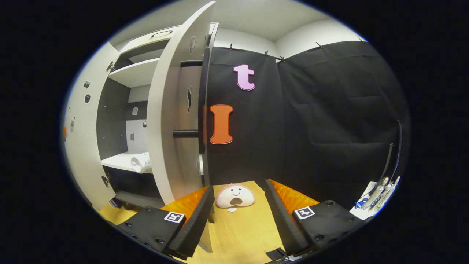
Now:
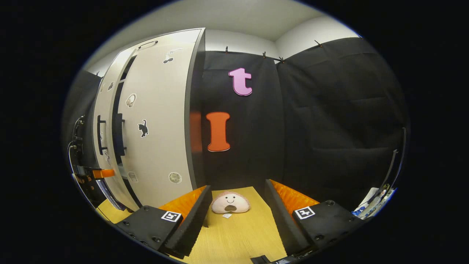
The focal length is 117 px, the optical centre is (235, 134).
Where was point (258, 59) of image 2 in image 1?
[260, 57]
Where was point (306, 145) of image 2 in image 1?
[306, 139]
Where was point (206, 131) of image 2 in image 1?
[209, 123]
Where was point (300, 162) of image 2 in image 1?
[300, 156]
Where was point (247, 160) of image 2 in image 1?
[249, 153]
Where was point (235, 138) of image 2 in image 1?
[237, 131]
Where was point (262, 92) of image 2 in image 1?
[264, 88]
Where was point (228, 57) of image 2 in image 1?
[232, 54]
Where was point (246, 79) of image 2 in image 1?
[249, 75]
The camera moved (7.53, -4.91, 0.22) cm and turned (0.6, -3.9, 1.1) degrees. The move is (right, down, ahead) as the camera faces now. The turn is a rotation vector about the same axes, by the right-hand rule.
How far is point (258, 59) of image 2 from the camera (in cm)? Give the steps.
Match in image 1: (260, 57)
Lens distortion: too large to triangulate
Estimated depth ≈ 89.5 cm
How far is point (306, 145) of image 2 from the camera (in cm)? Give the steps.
Match in image 1: (306, 139)
Lens distortion: too large to triangulate
Estimated depth ≈ 72.9 cm
